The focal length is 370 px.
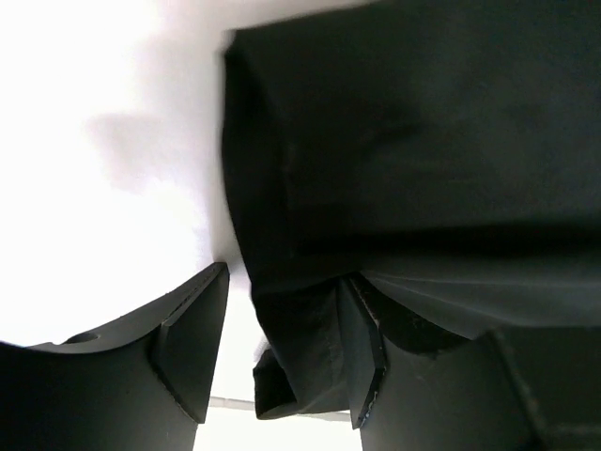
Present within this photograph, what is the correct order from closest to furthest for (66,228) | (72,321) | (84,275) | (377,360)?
1. (377,360)
2. (66,228)
3. (84,275)
4. (72,321)

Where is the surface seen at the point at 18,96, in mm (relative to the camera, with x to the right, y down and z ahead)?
(-69, -33, 92)

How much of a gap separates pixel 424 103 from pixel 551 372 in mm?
82

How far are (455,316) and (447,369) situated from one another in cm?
13.7

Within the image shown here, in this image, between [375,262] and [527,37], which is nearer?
[527,37]

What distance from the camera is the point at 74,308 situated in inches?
6.94

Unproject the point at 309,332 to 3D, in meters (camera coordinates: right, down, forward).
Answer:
(0.007, 0.046, 0.166)

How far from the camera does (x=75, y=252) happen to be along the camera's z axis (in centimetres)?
14.2

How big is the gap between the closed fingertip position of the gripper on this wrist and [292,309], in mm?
19

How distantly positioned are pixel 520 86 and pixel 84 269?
0.542 ft

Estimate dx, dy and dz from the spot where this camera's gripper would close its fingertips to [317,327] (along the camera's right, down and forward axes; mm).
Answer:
(16, 27, 16)

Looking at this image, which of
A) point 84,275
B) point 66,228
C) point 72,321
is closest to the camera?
point 66,228

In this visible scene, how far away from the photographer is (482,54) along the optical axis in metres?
0.09

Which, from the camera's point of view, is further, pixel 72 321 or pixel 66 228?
pixel 72 321

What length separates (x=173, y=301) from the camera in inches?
3.94

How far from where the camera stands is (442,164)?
0.381 feet

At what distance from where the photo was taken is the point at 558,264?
142mm

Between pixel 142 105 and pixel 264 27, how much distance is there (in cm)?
3.6

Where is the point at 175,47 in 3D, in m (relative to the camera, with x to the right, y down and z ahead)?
(-0.027, -0.041, 0.083)

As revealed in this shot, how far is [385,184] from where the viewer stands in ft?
0.40

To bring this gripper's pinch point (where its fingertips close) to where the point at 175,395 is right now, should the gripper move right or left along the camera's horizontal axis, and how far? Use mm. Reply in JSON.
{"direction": "left", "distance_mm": 23}

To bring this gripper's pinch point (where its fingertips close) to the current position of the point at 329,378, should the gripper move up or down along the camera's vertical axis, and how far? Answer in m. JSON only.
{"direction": "down", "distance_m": 0.063}

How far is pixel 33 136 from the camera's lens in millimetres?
101

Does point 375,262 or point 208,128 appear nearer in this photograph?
point 208,128

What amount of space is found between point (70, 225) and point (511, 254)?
0.16 meters

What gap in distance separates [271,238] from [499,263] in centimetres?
8.9

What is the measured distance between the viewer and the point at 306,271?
0.14m
